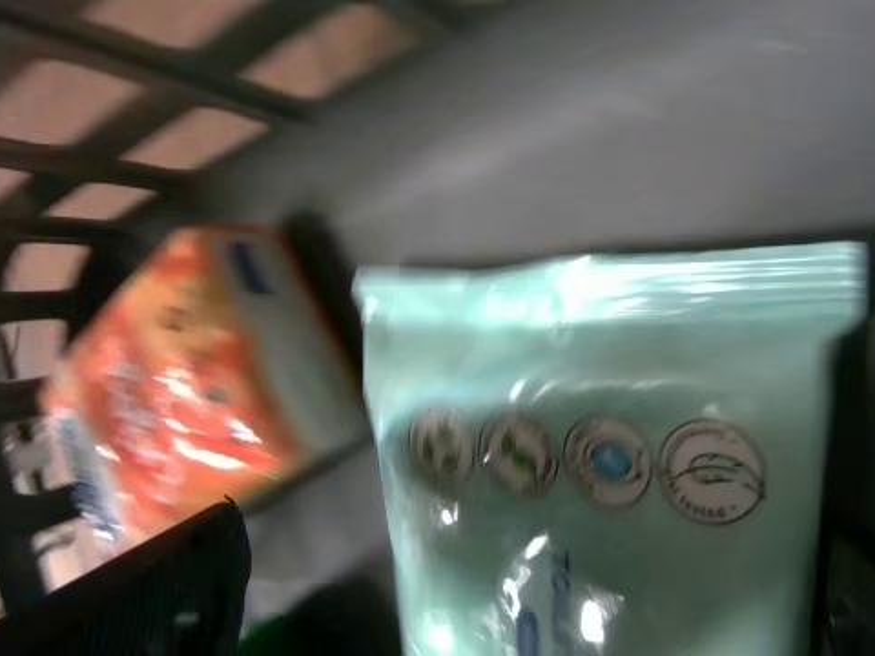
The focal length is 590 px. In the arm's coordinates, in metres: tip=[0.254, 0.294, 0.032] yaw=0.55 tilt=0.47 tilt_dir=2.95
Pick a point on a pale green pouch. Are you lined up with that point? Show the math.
Pale green pouch: pixel (607, 438)
Where the gripper would land: (526, 522)
Error right in the picture: about 0.014 m
Error up in the picture: about 0.016 m
Picture right, in the arm's axes = (cos(yaw), sin(yaw)) = (cos(0.55), sin(0.55)) = (0.853, 0.523)
Picture up, in the arm's axes = (-sin(yaw), cos(yaw)) = (-0.523, 0.853)
Move = error right * picture right + error up * picture up = 0.014 * (0.853, 0.523) + 0.016 * (-0.523, 0.853) = (0.004, 0.021) m
Goal = tip + move = (0.254, 0.294) + (0.004, 0.021) = (0.258, 0.315) m
Length of the move = sqrt(0.004^2 + 0.021^2) = 0.021 m
Lined up (within 0.02 m)? 0.021 >= 0.02, so no
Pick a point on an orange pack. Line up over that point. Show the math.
Orange pack: pixel (188, 381)
Where the gripper would land: (526, 522)
Error right in the picture: about -0.079 m
Error up in the picture: about 0.017 m
Picture right, in the arm's axes = (cos(yaw), sin(yaw)) = (cos(0.55), sin(0.55)) = (0.853, 0.523)
Picture up, in the arm's axes = (-sin(yaw), cos(yaw)) = (-0.523, 0.853)
Move = error right * picture right + error up * picture up = -0.079 * (0.853, 0.523) + 0.017 * (-0.523, 0.853) = (-0.076, -0.027) m
Goal = tip + move = (0.254, 0.294) + (-0.076, -0.027) = (0.178, 0.267) m
Length of the move = sqrt((-0.076)^2 + (-0.027)^2) = 0.081 m
Already lined up (within 0.02 m)? 0.081 >= 0.02, so no
